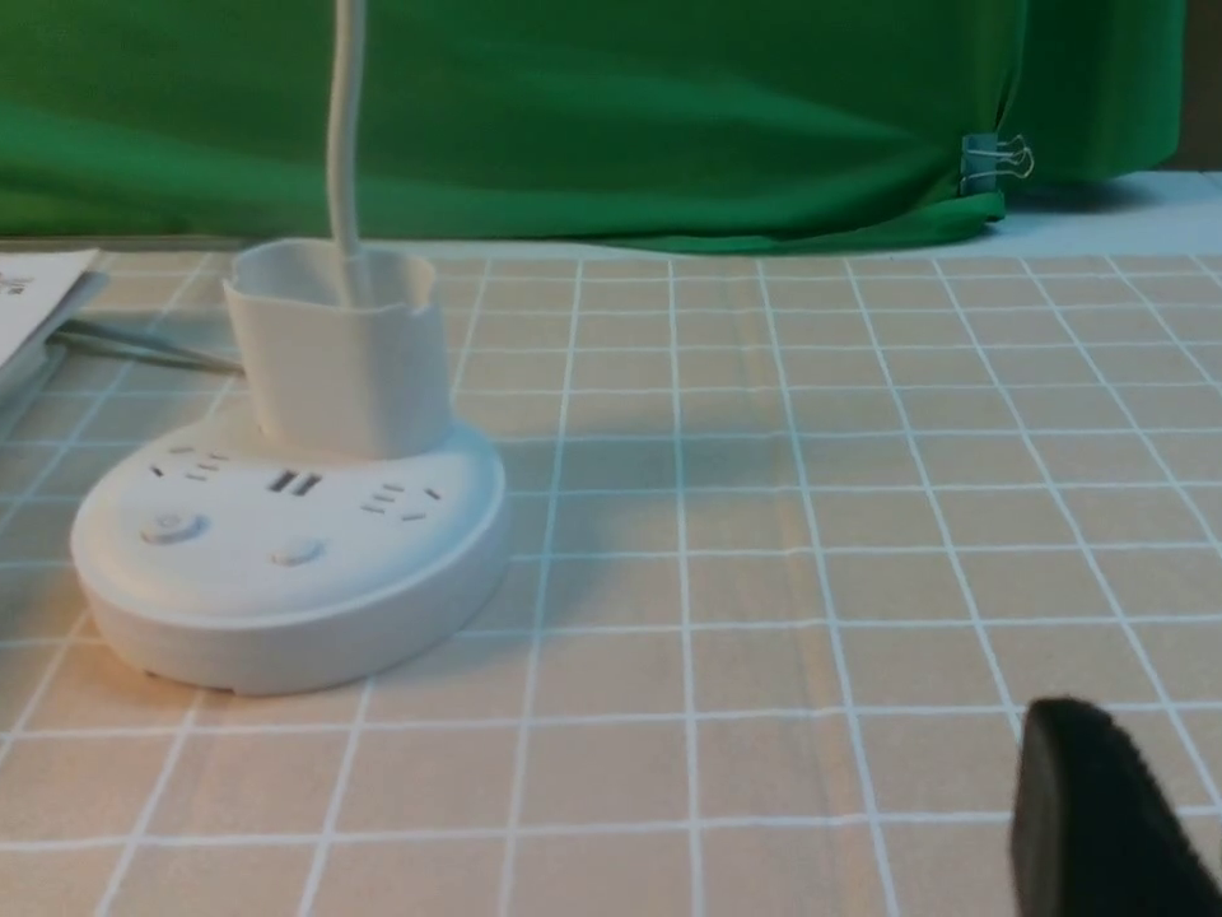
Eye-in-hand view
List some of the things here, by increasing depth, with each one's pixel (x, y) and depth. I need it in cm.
1. white round electronic device: [218, 553]; 34.8 cm
2. binder clip: [987, 158]; 62.9 cm

